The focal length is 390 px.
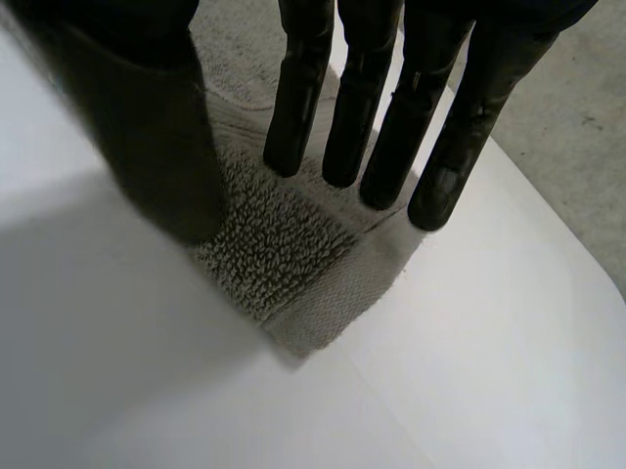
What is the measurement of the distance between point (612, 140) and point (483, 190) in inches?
9.35

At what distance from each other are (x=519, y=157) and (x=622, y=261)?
8.32 inches

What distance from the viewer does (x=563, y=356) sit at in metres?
0.325

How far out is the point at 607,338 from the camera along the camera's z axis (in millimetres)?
416

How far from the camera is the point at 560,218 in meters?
0.582

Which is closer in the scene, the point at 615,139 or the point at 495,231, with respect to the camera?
the point at 495,231

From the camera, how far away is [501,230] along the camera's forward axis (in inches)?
16.10

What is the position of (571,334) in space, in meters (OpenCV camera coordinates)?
(0.247, 0.098, 0.360)

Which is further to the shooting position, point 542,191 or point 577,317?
point 542,191

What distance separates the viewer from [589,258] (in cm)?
55.5

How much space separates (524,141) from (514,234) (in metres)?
0.222

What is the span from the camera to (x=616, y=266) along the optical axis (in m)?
0.567

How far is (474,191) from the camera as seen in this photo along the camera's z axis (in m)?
0.424

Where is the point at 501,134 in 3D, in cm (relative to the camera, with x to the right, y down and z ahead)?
(29.3, -14.9, 58.6)

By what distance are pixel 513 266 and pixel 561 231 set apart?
244mm

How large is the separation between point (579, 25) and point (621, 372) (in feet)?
1.399

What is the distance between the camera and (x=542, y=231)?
19.42 inches

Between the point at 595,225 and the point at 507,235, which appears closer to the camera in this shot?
the point at 507,235

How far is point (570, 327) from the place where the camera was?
0.368 meters

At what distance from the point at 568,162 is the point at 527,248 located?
0.220 metres

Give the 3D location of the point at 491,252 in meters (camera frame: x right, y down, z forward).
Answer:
(0.173, 0.020, 0.364)
